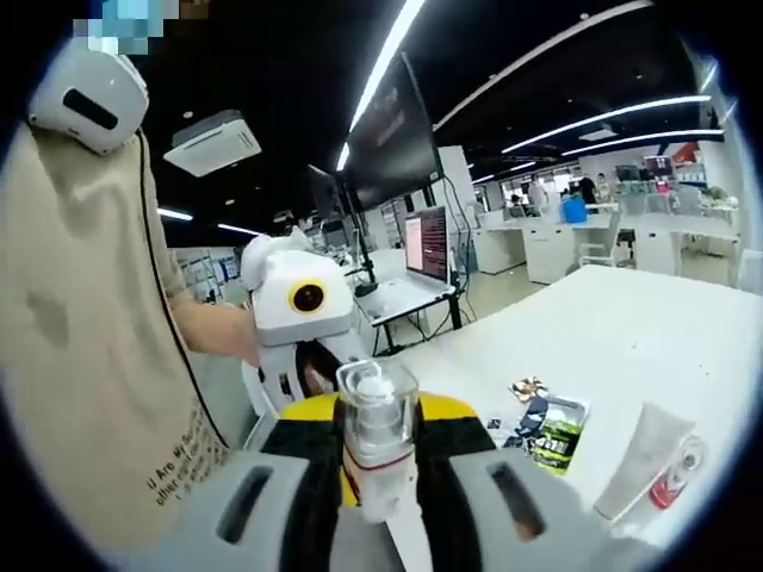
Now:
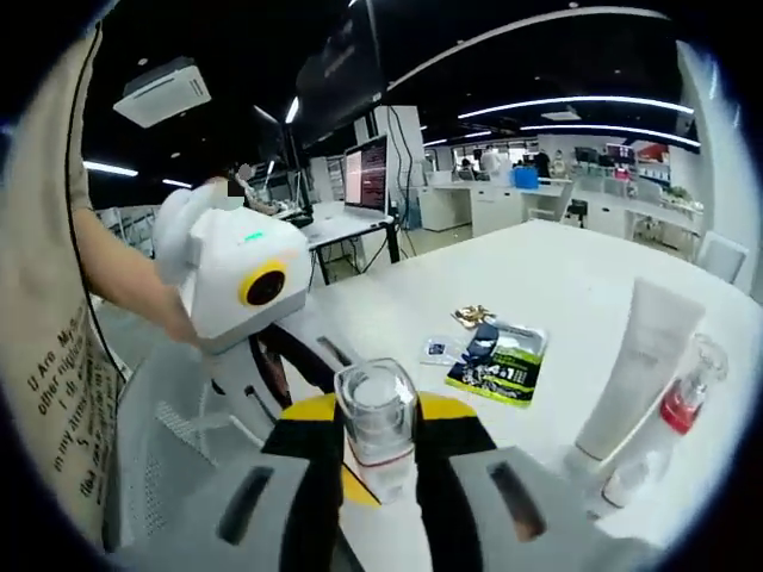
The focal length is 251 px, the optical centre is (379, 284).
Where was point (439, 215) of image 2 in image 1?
[494, 257]
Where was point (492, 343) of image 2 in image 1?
[542, 416]
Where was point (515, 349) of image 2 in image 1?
[561, 422]
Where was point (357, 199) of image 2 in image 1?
[419, 265]
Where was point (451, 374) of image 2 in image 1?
[504, 447]
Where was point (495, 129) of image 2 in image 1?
[538, 158]
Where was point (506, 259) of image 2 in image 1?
[560, 320]
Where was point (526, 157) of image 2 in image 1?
[571, 185]
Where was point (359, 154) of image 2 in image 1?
[418, 221]
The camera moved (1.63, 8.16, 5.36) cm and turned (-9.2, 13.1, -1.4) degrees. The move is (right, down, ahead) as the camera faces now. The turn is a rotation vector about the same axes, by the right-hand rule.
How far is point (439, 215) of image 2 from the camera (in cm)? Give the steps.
In image 1: (494, 257)
Lens distortion: too large to triangulate
Depth by eye ≈ 372.7 cm
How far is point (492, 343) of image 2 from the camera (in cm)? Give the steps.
In image 1: (542, 416)
Lens distortion: too large to triangulate
Depth by eye ≈ 33.9 cm
